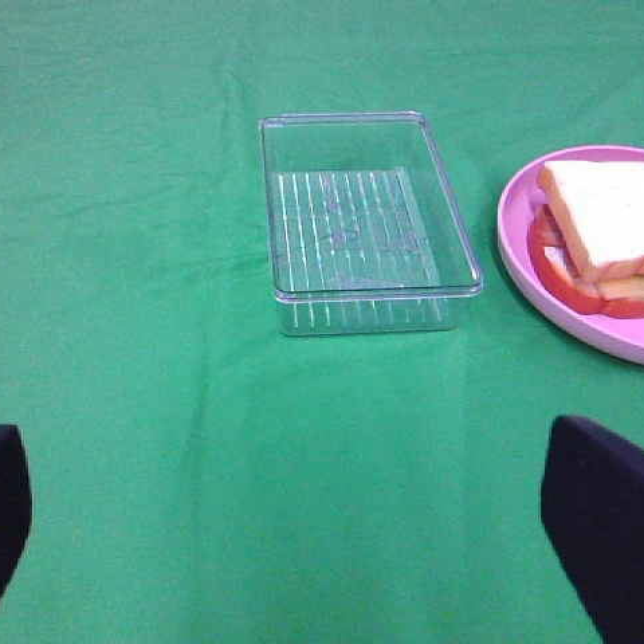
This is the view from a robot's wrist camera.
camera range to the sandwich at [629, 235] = 445 mm
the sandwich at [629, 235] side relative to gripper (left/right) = right
